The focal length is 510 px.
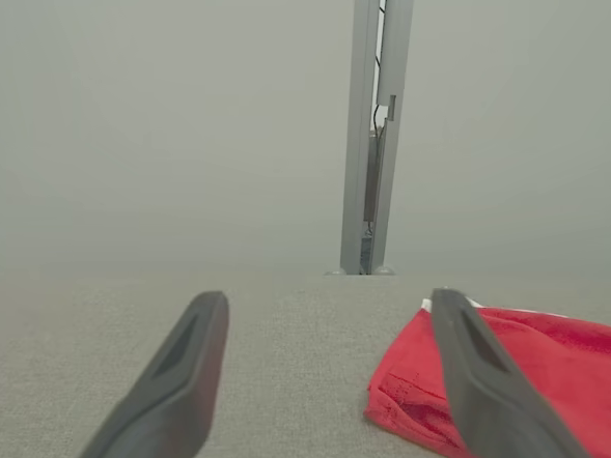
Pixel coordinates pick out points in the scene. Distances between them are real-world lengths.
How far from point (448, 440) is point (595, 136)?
2.028ft

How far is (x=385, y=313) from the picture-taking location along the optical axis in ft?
1.30

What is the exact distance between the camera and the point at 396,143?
0.72 meters

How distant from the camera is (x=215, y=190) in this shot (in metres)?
0.73

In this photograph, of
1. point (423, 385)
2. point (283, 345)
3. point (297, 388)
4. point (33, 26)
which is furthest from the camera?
point (33, 26)

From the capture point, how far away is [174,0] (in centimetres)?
64.3

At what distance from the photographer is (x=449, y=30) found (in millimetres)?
665

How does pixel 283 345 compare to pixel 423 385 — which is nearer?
pixel 423 385

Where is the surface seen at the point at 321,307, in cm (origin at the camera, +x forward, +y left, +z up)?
(40.8, -1.3, -6.4)

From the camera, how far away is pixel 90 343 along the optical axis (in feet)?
1.16

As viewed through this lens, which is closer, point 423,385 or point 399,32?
point 423,385

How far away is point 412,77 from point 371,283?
0.35 m

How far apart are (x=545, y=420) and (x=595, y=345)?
29.0cm

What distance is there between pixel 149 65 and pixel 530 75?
0.50 m

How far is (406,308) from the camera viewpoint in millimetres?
408

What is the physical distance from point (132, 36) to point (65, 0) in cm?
8.3

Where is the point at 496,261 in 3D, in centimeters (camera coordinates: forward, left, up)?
(78.2, -30.2, -5.2)

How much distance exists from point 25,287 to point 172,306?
13.8 cm

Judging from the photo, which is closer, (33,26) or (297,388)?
(297,388)

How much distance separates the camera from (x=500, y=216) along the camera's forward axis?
0.76 meters

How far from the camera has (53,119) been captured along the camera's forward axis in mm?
692

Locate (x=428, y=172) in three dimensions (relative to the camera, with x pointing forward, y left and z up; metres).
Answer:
(0.734, -0.180, 0.081)

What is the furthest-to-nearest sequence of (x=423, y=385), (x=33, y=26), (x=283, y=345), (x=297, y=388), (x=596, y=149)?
1. (x=596, y=149)
2. (x=33, y=26)
3. (x=283, y=345)
4. (x=297, y=388)
5. (x=423, y=385)
